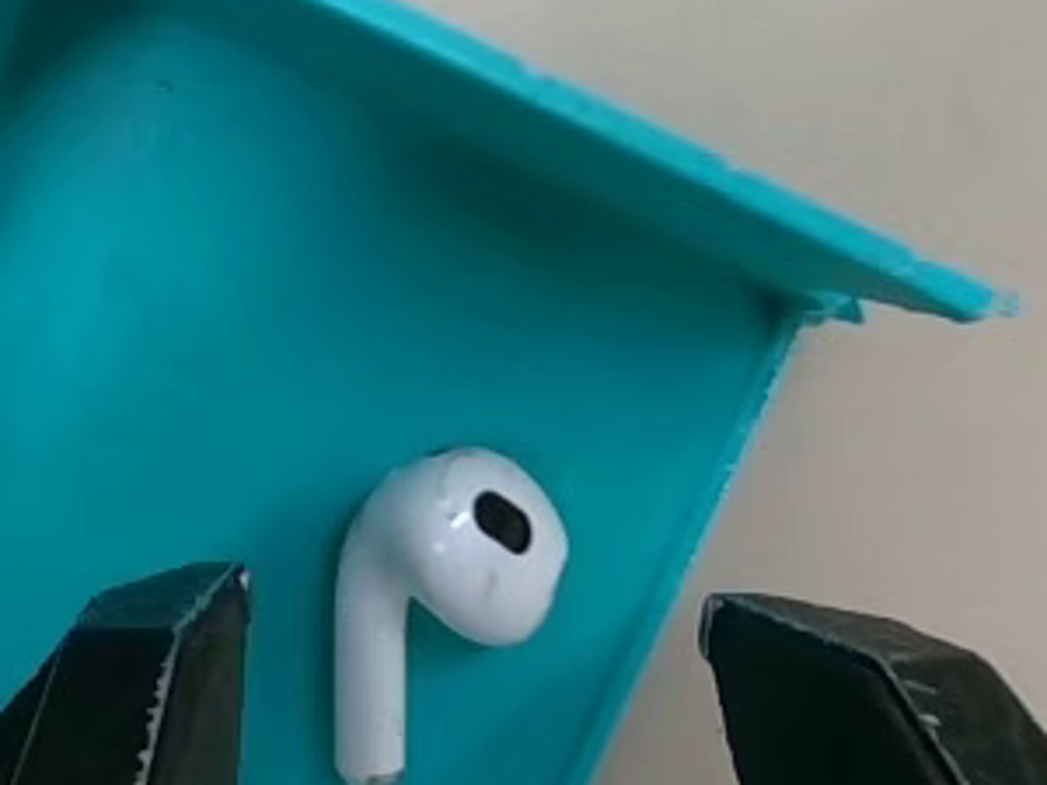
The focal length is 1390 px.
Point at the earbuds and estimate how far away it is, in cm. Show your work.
Pixel: (427, 580)
Endpoints: (333, 693), (528, 479)
Span in the image = √((528 − 333)² + (693 − 479)²) = 290 px
Physical span ≈ 2.4 cm
Distance = focal length × physical span / span in the image = 1390 × 2.4 / 290 = 11.5 cm
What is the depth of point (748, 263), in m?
0.11
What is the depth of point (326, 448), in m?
0.12
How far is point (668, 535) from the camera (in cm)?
11.9
